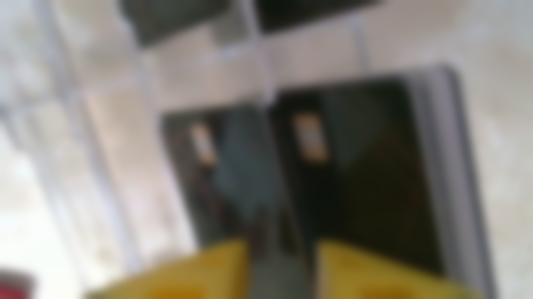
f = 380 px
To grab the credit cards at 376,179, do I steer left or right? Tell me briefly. My answer: right.
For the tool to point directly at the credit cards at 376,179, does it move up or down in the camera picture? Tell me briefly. Up, in the image.
